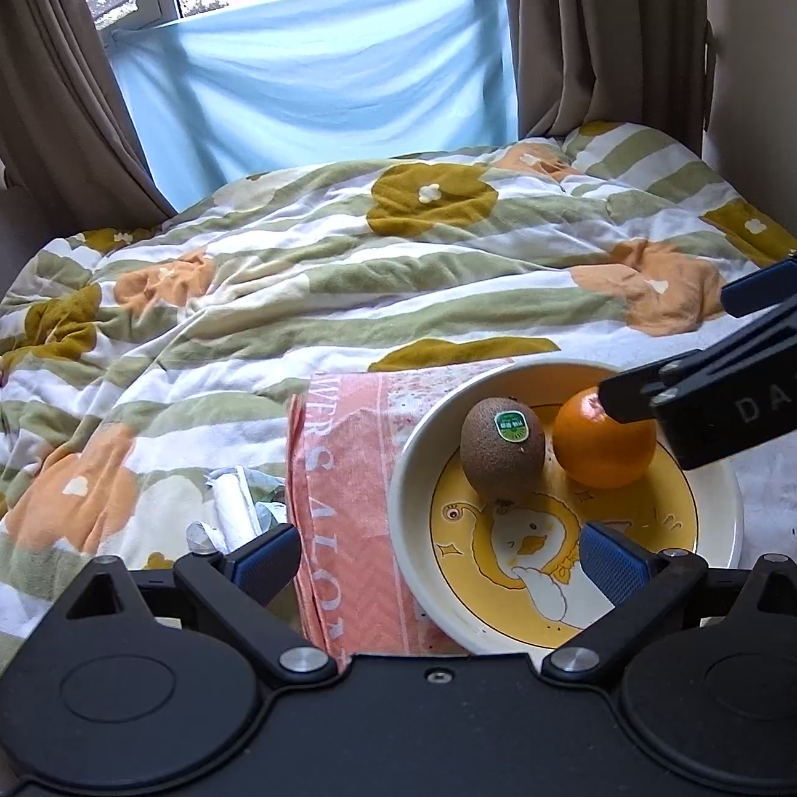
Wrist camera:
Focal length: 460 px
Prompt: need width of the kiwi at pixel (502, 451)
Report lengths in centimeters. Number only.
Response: 4.8

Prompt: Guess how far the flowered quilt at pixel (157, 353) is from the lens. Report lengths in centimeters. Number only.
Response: 71.8

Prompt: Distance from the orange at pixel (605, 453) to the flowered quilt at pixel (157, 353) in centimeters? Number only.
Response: 78.5

